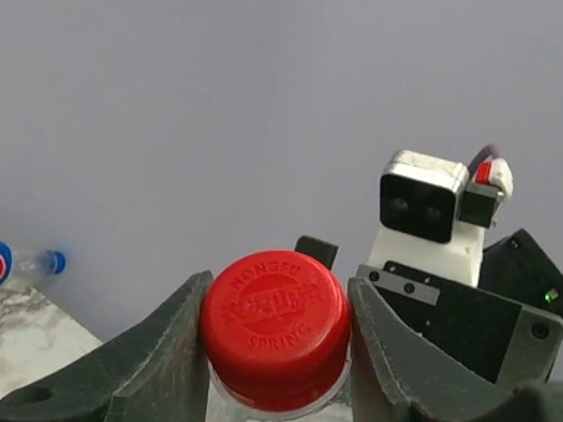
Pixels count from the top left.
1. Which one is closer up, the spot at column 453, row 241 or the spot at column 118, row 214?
spot at column 453, row 241
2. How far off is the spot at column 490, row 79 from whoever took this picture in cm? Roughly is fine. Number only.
63
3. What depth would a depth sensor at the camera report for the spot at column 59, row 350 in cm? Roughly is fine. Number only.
67
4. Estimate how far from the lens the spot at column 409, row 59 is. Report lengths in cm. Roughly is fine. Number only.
63
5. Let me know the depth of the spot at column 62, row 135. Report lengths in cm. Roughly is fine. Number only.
71
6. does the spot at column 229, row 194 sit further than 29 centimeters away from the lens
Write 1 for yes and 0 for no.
1
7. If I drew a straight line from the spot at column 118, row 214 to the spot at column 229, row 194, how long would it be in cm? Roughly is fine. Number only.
15
